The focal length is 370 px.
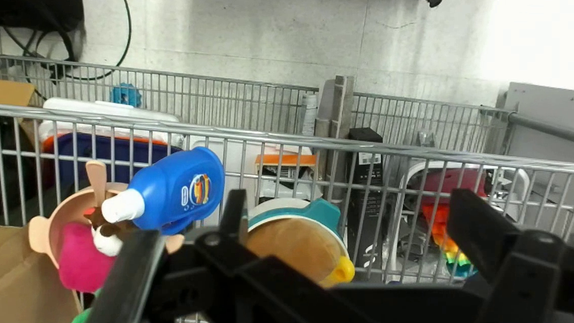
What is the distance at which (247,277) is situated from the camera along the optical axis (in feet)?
0.29

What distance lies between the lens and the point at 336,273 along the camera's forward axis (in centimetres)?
35.6

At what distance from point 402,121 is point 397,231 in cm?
29.8

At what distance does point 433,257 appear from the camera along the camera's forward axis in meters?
0.92

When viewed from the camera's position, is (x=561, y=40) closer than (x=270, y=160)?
No

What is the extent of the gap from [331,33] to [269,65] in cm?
19.7

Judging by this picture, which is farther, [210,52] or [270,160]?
[210,52]

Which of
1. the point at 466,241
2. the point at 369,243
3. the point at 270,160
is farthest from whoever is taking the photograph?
the point at 369,243

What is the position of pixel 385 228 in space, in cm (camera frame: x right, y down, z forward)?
(25.5, 17.3, 96.1)

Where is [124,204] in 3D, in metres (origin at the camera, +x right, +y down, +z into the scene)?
(-0.129, 0.034, 0.294)

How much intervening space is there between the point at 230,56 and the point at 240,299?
104.3 centimetres

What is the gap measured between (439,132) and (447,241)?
1.070 feet

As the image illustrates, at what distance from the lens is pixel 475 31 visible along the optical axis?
106.5 centimetres

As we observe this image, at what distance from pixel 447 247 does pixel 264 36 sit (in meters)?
0.73

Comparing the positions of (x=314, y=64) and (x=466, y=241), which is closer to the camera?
(x=466, y=241)

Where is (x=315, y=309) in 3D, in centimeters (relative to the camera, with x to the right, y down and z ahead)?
(0.6, 3.1, 7.9)

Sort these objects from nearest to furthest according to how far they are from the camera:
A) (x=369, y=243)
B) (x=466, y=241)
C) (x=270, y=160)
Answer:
(x=466, y=241)
(x=270, y=160)
(x=369, y=243)

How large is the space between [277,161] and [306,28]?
0.46m

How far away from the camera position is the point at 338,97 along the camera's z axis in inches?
36.82

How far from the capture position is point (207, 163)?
14.17 inches

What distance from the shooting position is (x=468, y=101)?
1119mm

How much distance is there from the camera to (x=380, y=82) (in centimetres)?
109.9

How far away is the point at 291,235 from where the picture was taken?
13.26 inches
